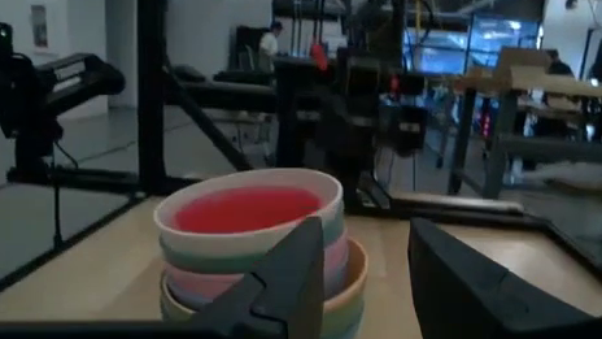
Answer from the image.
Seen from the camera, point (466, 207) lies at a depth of 2.7 feet.
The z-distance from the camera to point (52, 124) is 2.8 feet.
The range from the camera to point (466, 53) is 17.6 feet.
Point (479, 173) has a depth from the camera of 9.2 feet.
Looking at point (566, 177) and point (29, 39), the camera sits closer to point (566, 177).
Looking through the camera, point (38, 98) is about 2.7 feet away.
